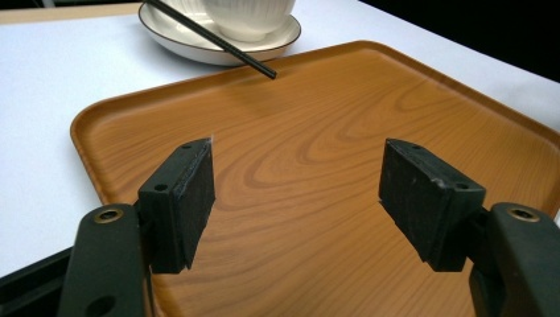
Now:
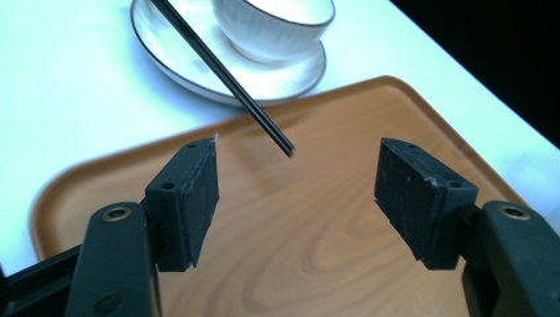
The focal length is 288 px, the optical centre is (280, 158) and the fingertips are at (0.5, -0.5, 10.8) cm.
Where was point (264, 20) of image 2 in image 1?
out of view
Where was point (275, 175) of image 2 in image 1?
[267, 106]
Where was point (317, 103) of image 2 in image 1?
[300, 62]
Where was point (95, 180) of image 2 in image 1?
[116, 114]
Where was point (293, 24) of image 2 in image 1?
out of view
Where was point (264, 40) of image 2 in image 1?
[243, 14]
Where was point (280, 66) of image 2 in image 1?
[264, 42]
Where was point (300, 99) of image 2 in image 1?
[283, 57]
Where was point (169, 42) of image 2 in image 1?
[167, 26]
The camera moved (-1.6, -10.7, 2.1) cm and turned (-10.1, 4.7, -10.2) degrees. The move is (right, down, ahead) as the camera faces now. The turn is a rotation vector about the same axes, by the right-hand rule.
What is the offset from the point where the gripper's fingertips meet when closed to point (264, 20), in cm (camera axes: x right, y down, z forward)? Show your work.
Match in image 1: out of view, so can't triangulate
Depth by eye ~ 22.2 cm
Right of the camera = (x - centre x) * depth / focal length = (264 - 280) * 22.2 / 288 = -1.2 cm
Down from the camera = (y - centre y) * depth / focal length = (20 - 158) * 22.2 / 288 = -10.6 cm
From the fingertips = (right, down, depth) - fingertips = (-1.2, -10.6, 22.2) - (0.5, -0.5, 10.8) = (-1.7, -10.1, 11.4) cm
Between the fingers? no
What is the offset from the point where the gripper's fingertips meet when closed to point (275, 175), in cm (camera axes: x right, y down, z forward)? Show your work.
Match in image 1: (267, 106)
Lens distortion: small
With the camera's turn undone = (267, 106) rotated by (10.1, -4.7, 10.2) degrees = (257, 47)
Disparity in y = 47 - 175 = -128 px
Pixels from centre = 47 - 158 = -111 px
Depth = (focal length * move down - pixels from centre * move ahead) / disparity = (288 * (-10.7) - (-111) * 2.1) / (-128) = (-3081.6 - (-233.1)) / (-128) = -2848.5 / (-128) = 22.3 cm
Right of the camera = (x - centre x) * depth / focal length = (275 - 280) * 22.3 / 288 = -0.4 cm
Down from the camera = (y - centre y) * depth / focal length = (175 - 158) * 22.3 / 288 = 1.3 cm
From the fingertips = (right, down, depth) - fingertips = (-0.4, 1.3, 22.3) - (0.5, -0.5, 10.8) = (-0.9, 1.8, 11.5) cm
Between the fingers? no
